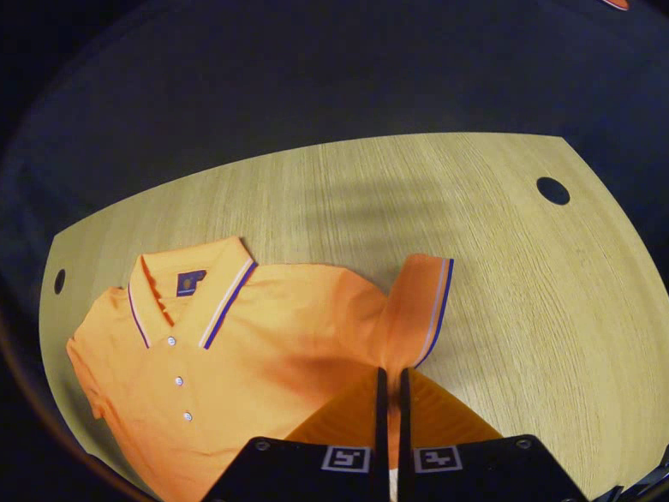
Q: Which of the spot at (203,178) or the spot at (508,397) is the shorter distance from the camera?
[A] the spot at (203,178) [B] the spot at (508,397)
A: B
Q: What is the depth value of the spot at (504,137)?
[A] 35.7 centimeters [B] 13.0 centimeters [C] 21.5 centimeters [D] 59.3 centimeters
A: A
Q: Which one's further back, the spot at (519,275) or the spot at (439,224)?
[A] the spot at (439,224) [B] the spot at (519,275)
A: A
